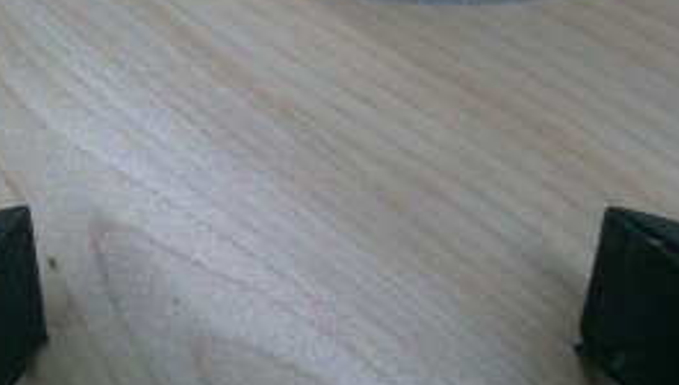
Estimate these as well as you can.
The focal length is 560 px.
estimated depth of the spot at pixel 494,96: 12 centimeters.
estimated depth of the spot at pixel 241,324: 9 centimeters.
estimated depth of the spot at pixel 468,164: 11 centimeters.
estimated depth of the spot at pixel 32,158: 10 centimeters.
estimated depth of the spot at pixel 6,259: 7 centimeters.
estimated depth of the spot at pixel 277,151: 11 centimeters.
